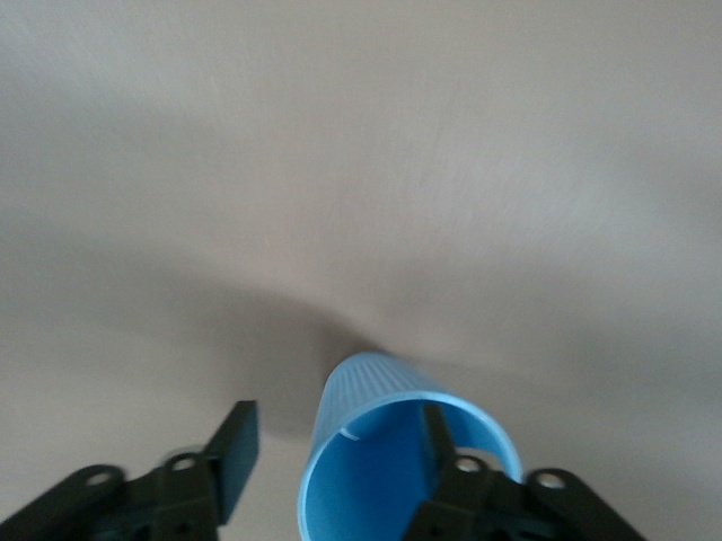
**Let me know the depth of the surface at column 626, row 224.**
approx. 10 inches

**Give me the range from the camera to the surface at column 590, row 52.**
approx. 9 inches

**Which of the surface at column 484, row 434 and the surface at column 593, row 508 is the camera farther from?**
the surface at column 484, row 434

**Say the depth of the surface at column 290, row 339.**
approx. 10 inches

**What's the depth of the surface at column 205, row 32 in this frame?**
approx. 8 inches

**How far does the surface at column 123, row 131 lie from the point of view of this shot?**
approx. 8 inches

